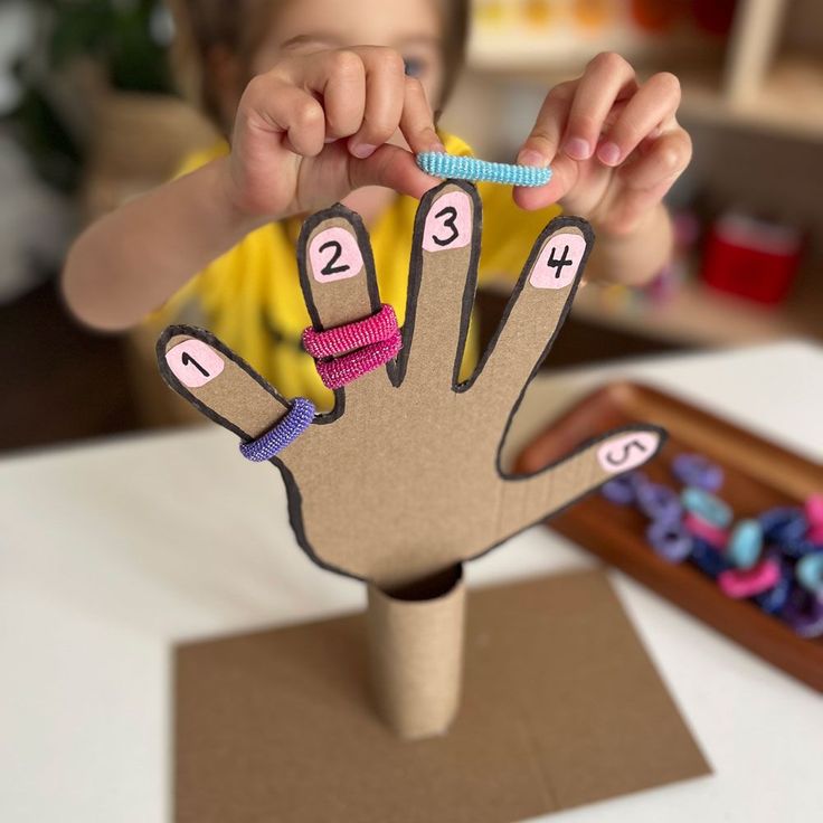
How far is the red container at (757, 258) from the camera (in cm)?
144.1
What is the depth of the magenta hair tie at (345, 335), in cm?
34.2
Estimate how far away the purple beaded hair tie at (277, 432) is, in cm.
36.1
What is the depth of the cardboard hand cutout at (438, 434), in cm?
38.9
